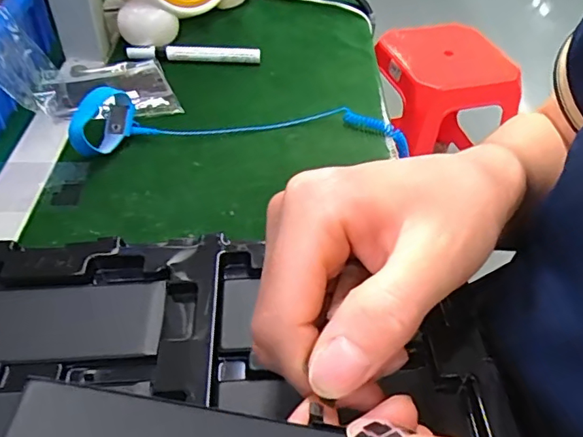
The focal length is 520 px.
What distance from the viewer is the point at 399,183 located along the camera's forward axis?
16.9 cm

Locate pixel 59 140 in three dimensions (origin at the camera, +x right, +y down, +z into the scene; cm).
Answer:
(-20.3, -6.8, 46.7)

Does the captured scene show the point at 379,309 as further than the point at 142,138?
No

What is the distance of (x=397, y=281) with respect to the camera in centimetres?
14.7

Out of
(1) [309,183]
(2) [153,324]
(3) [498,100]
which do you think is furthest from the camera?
(3) [498,100]

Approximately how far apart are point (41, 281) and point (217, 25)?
44.8 centimetres

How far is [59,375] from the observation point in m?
0.247

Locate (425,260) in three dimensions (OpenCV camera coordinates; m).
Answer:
(0.040, 0.012, 0.153)

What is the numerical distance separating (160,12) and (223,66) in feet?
0.291

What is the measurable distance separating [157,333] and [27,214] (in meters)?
0.200

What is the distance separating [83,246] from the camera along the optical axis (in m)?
0.297

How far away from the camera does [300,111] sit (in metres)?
0.539

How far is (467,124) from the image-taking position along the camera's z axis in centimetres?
146.1

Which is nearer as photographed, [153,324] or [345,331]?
[345,331]

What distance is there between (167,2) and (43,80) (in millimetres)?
160

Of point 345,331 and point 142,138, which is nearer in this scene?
point 345,331

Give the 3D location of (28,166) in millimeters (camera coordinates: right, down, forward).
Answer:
(-221, -44, 451)

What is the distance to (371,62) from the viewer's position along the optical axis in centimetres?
60.2

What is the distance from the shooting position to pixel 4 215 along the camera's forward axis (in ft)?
1.344

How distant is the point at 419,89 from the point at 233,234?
88.7 centimetres

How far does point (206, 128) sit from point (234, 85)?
8.2 centimetres

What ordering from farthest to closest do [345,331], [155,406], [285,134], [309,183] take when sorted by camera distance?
[285,134]
[309,183]
[345,331]
[155,406]

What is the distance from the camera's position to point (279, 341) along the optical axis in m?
0.151
